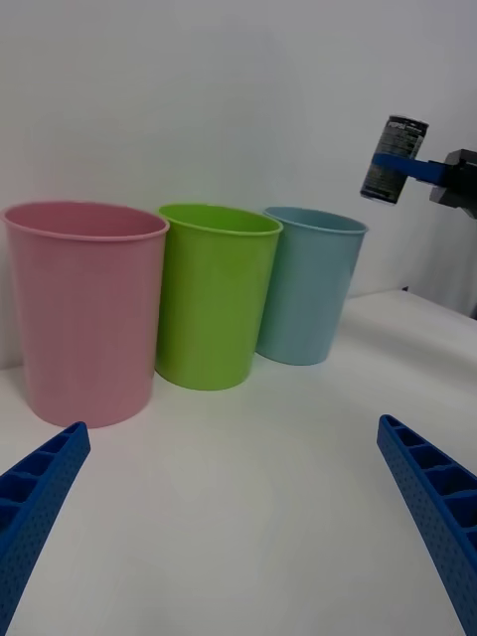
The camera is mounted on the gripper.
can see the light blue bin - yes
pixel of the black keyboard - not found
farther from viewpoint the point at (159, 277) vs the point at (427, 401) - the point at (427, 401)
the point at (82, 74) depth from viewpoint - 44.5 cm
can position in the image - (399, 140)
